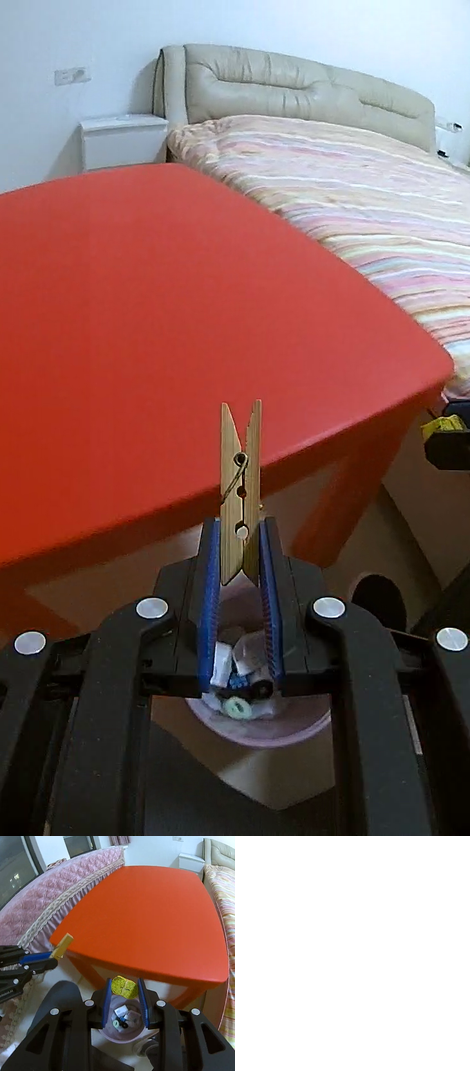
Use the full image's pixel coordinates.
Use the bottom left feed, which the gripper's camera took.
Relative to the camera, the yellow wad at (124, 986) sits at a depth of 4.5 inches.
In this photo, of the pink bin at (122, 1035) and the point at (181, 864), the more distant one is the point at (181, 864).
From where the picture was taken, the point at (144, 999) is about 3.3 inches away.
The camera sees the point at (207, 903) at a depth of 11.7 inches.
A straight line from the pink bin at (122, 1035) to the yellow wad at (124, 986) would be 20.3 inches long.
